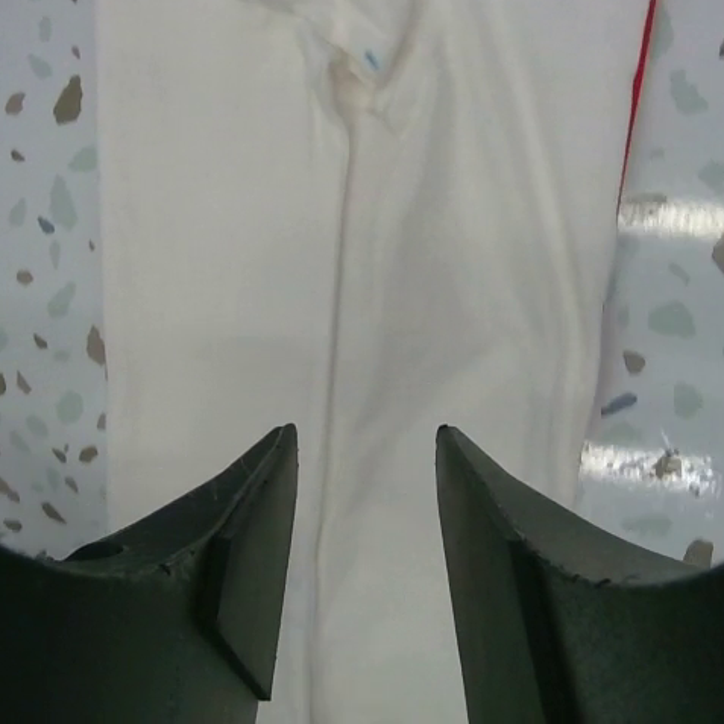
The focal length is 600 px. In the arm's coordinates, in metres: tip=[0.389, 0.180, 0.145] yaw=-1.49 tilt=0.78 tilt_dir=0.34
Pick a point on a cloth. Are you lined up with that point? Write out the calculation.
Cloth: pixel (360, 188)
Where the gripper would land, going straight down: (437, 372)
Offset right in the picture ≈ -0.035 m
Offset up in the picture ≈ 0.083 m
Picture right, in the arm's axes = (cos(yaw), sin(yaw)) = (cos(-1.49), sin(-1.49)) = (0.081, -0.997)
Picture up, in the arm's axes = (-sin(yaw), cos(yaw)) = (0.997, 0.081)
Move = offset right · picture right + offset up · picture up = -0.035 · (0.081, -0.997) + 0.083 · (0.997, 0.081) = (0.080, 0.042) m
Target = tip + move = (0.389, 0.180) + (0.080, 0.042) = (0.469, 0.222) m
Distance to move = √(0.080² + 0.042²) = 0.090 m
Lined up (within 0.02 m)? 0.090 ≥ 0.02, so no
